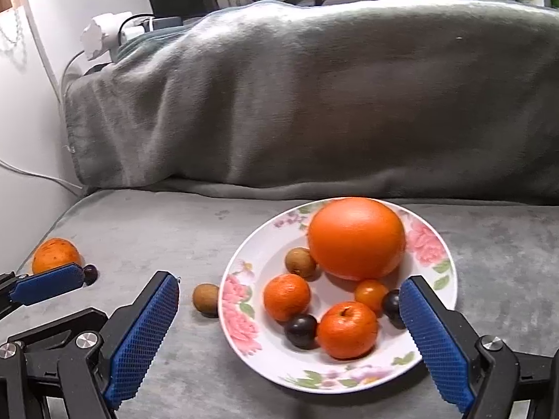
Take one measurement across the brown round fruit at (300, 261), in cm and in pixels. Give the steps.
Physical span ~ 2.8 cm
Endpoints: (285, 255), (317, 268)
Span in pixels = sqrt((317 - 285)**2 + (268 - 255)**2) = 35 px
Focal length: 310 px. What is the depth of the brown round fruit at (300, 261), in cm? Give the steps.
Distance from the camera = focal length * physical span / span in pixels = 310 * 2.8 / 35 = 24.8 cm
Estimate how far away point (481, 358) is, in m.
0.063
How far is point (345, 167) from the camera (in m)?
0.325
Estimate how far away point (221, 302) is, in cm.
22.4
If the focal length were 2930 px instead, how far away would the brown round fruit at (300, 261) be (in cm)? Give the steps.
Distance from the camera = focal length * physical span / span in pixels = 2930 * 2.8 / 35 = 234.4 cm
